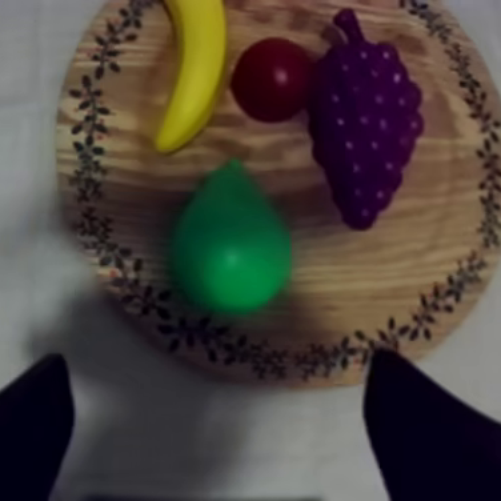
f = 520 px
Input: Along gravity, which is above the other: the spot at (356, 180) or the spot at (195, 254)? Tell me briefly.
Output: It's the spot at (195, 254).
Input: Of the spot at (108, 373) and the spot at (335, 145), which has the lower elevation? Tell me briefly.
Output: The spot at (108, 373) is lower.
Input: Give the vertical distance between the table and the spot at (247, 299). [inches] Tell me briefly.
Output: Its height is 2in.
